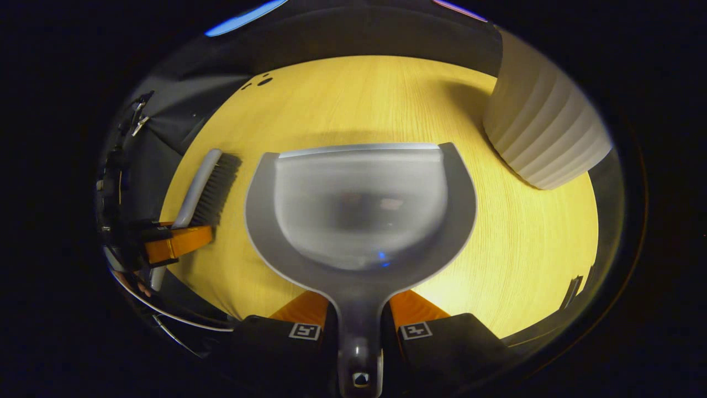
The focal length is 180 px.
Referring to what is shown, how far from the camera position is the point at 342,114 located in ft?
0.799

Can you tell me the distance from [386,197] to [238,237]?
195mm

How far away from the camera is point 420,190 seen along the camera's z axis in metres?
0.164

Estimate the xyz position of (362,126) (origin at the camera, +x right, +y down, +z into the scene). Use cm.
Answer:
(1.1, -12.3, 22.8)

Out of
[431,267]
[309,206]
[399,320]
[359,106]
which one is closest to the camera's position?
[399,320]

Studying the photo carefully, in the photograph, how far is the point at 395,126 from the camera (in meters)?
0.220

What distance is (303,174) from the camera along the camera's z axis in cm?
17.8

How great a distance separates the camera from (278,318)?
0.071 meters

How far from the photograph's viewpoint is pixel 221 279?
0.177 m

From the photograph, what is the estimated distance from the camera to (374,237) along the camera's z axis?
0.158 m

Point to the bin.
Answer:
(543, 133)

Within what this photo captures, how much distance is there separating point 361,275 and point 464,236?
3.51 inches

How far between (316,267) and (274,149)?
0.667 feet

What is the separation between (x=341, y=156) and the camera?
17.2cm

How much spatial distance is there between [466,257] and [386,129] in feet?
0.672

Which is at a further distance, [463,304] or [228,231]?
[228,231]

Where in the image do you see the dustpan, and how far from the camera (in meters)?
[359,210], 0.168 meters

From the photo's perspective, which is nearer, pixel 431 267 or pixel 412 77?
pixel 431 267

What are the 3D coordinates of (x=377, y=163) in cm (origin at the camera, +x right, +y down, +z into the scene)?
(2.3, -4.5, 17.2)
